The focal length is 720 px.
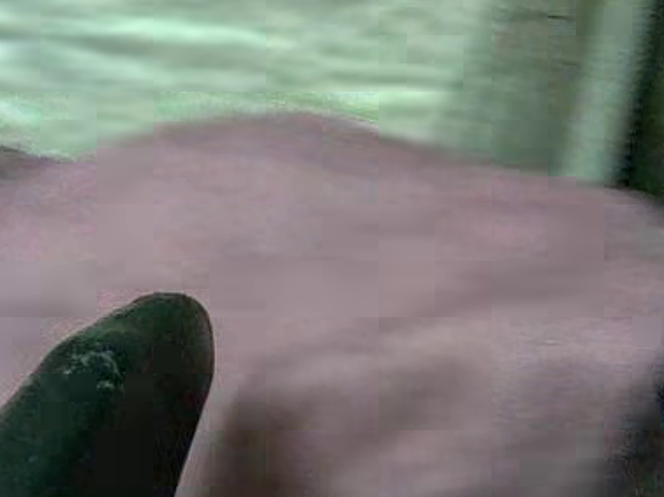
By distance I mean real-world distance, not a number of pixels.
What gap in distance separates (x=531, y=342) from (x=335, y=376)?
0.03 metres

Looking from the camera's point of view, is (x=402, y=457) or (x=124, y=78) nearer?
(x=402, y=457)

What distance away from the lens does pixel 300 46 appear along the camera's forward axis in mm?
311

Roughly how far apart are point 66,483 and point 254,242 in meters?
0.07

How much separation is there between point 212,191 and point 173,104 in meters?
0.18

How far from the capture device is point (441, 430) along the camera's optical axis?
3.70 inches

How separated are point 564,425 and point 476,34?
22.7 centimetres

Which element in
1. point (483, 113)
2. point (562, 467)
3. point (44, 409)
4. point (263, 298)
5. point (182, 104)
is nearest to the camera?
point (44, 409)

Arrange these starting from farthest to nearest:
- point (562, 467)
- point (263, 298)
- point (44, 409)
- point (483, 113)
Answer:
point (483, 113), point (263, 298), point (562, 467), point (44, 409)

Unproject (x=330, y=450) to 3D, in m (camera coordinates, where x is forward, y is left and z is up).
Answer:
(0.099, 0.000, -0.028)

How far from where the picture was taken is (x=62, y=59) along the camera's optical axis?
35.8 cm

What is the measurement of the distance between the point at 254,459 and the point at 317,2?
266 millimetres

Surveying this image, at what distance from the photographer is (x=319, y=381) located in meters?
0.10

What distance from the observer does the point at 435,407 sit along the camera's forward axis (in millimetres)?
95

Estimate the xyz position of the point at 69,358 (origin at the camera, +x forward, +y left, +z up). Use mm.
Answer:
(76, 27, -12)

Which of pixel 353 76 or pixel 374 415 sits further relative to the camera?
pixel 353 76

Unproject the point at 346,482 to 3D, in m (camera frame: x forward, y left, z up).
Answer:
(0.097, -0.002, -0.032)

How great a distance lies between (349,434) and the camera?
9.8 cm

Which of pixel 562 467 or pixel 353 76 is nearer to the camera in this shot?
pixel 562 467

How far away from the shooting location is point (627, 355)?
0.278ft

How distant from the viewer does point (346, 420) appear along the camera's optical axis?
9.9cm

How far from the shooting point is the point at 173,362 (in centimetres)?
9.0

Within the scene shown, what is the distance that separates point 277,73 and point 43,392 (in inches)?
9.75
